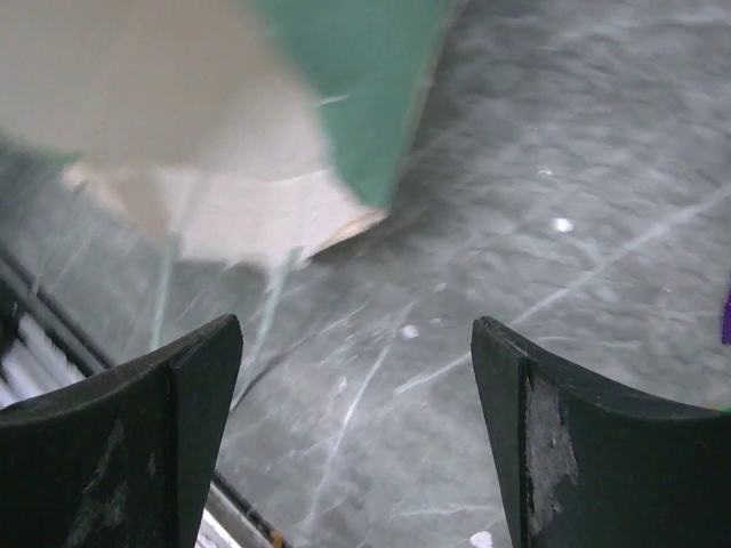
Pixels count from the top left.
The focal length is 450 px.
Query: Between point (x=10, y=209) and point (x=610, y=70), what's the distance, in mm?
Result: roughly 418 millimetres
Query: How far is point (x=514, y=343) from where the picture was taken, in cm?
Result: roughly 11.4 centimetres
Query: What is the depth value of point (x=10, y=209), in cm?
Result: roughly 33.9 centimetres
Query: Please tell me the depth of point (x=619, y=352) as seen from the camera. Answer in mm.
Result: roughly 210 millimetres
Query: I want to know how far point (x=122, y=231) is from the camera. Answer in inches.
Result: roughly 12.0 inches
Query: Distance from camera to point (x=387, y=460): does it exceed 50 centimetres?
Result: no
